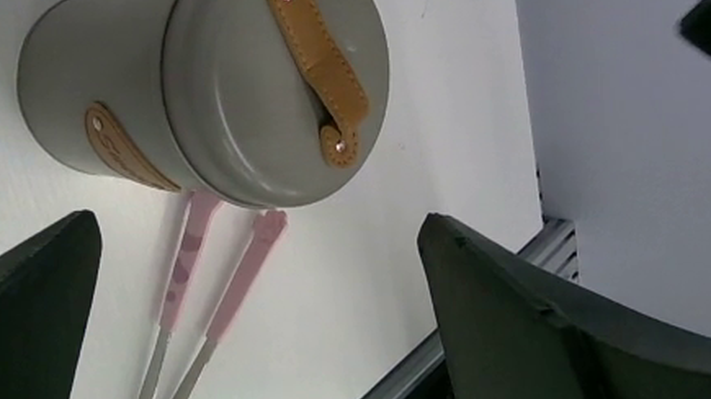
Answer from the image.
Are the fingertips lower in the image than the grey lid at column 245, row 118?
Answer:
yes
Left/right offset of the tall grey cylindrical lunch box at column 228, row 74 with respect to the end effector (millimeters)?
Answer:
left by 14 millimeters
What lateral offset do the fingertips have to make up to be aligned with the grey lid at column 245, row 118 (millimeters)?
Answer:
left by 8 millimeters
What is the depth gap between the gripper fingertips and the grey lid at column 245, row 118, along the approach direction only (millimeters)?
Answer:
72 millimeters
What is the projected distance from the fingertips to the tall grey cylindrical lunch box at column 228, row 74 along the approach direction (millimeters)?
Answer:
80 millimeters
